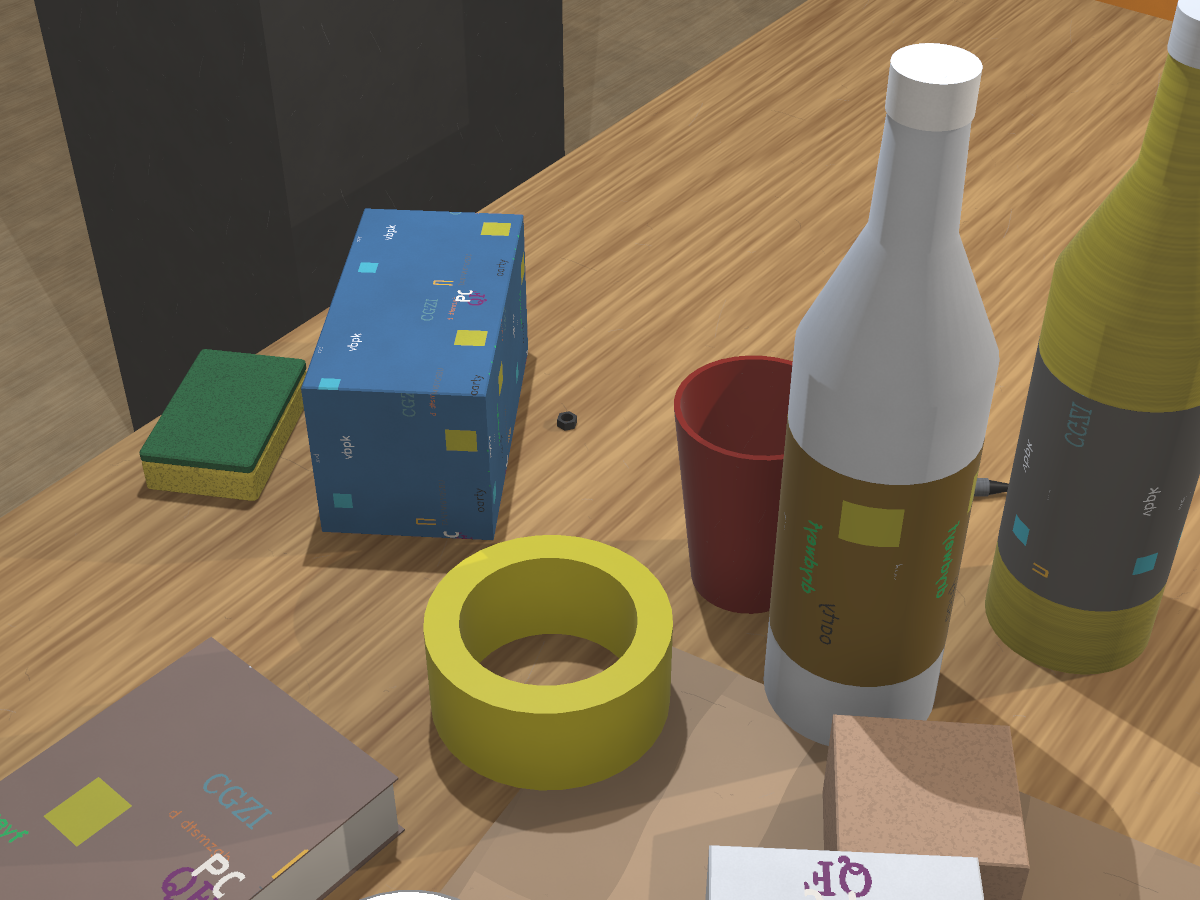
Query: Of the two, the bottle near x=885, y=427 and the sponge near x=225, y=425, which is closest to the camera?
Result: the bottle
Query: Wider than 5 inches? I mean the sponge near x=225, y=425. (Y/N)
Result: N
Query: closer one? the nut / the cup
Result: the cup
